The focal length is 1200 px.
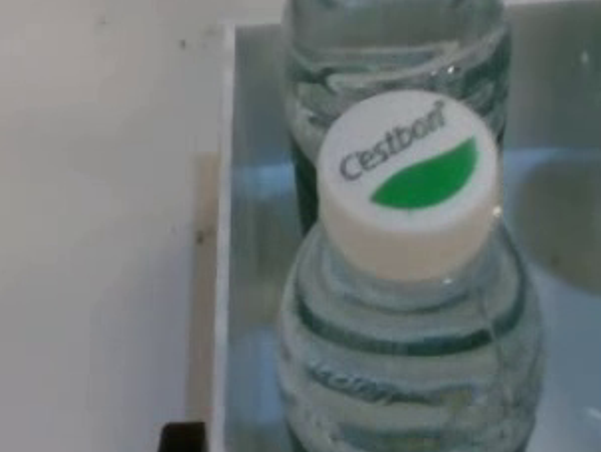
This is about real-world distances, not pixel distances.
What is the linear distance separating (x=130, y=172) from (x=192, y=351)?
0.082 meters

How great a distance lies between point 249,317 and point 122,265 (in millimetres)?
60

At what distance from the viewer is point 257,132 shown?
42.0 cm

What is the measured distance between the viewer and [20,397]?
0.406 meters

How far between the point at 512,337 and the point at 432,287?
3.2 cm

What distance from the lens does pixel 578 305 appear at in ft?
1.322

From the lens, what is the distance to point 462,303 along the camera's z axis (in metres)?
0.229

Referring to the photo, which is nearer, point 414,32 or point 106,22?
point 414,32

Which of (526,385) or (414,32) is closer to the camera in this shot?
(526,385)

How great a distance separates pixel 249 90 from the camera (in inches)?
15.73

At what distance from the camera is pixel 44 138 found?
46.7 cm

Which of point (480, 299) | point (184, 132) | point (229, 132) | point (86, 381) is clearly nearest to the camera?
point (480, 299)

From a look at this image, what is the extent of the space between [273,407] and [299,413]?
0.129m

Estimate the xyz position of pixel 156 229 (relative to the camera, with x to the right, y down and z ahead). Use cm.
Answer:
(-5.3, 0.1, 43.8)

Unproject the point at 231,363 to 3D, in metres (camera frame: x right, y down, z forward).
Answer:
(-0.019, 0.038, 0.334)

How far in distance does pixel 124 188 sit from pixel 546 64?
0.160m

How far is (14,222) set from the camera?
17.57 inches

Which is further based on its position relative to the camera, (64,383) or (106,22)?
(106,22)

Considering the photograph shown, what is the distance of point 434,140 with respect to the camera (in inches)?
8.41

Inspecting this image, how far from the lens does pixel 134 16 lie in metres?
0.497

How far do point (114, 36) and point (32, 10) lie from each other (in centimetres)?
4.0

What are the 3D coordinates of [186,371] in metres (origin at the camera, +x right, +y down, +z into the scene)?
(-0.039, 0.049, 0.406)

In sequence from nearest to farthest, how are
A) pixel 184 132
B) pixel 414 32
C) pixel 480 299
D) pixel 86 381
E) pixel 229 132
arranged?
pixel 480 299 → pixel 414 32 → pixel 229 132 → pixel 86 381 → pixel 184 132
